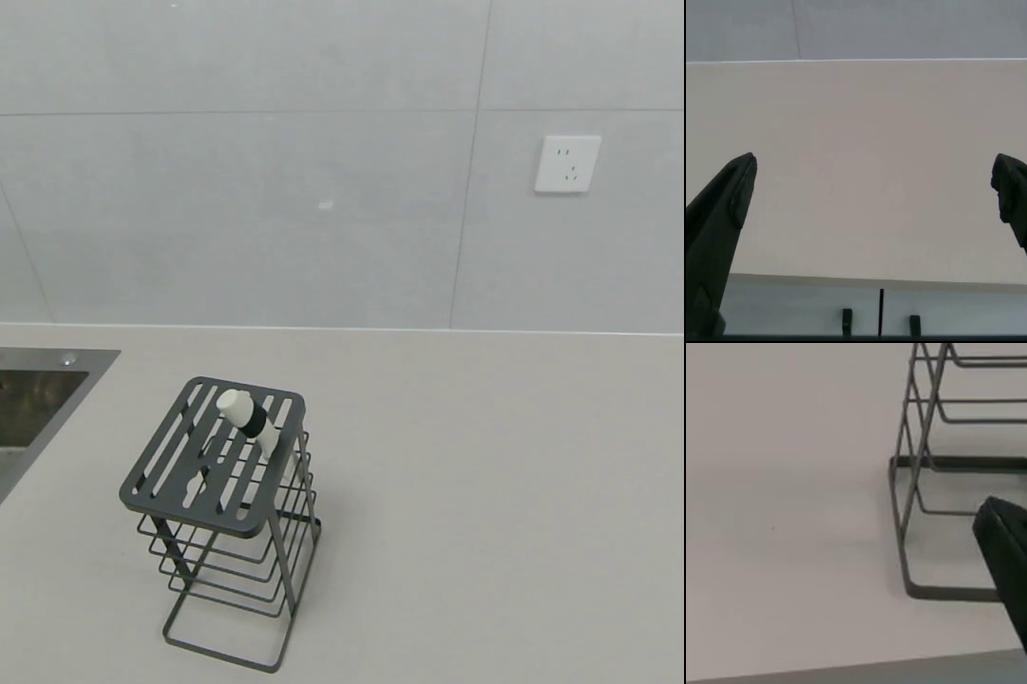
Operator: Report the depth value at the point at column 865, row 557.
a. 0.40 m b. 0.72 m
Robot: a
Operator: From the viewpoint of this shot, is the point at column 959, row 479 under 0.25 m away?
a. No b. Yes
Robot: a
Operator: How much more distant than the point at column 698, row 466 is the point at column 873, row 369?
a. 0.08 m b. 0.17 m
Robot: b
Operator: Any idea how far the point at column 959, row 479 is from the point at column 698, row 411?
a. 0.13 m b. 0.52 m c. 1.04 m d. 0.26 m
Robot: d
Operator: In terms of depth, which comes first from the camera: the point at column 907, row 589 or the point at column 698, row 411?
a. the point at column 907, row 589 b. the point at column 698, row 411
Robot: a
Operator: how far away is the point at column 915, row 647 from the camera in this shot
a. 0.18 m b. 0.09 m c. 0.68 m d. 0.35 m
Robot: d
Operator: what is distance between the point at column 865, row 557 and the point at column 698, row 466
a. 0.04 m b. 0.02 m c. 0.18 m d. 0.08 m
Robot: c
